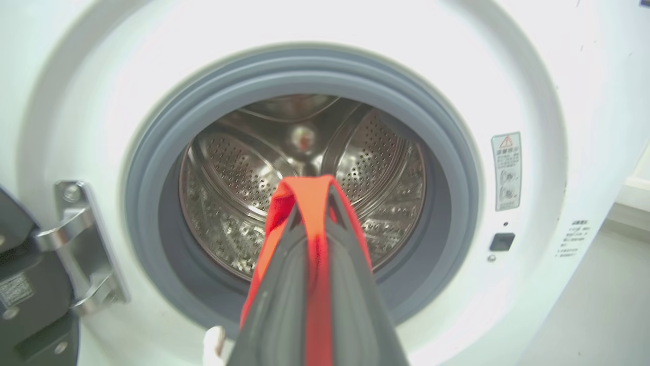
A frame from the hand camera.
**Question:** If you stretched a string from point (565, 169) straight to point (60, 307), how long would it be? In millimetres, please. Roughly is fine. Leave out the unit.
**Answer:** 445

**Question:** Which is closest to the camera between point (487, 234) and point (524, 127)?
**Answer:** point (524, 127)

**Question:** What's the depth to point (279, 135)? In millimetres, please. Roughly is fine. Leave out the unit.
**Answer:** 587

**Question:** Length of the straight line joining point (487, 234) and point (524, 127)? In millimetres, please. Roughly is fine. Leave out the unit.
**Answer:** 113

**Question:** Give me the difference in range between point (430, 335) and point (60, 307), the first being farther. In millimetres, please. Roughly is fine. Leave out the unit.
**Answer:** 123

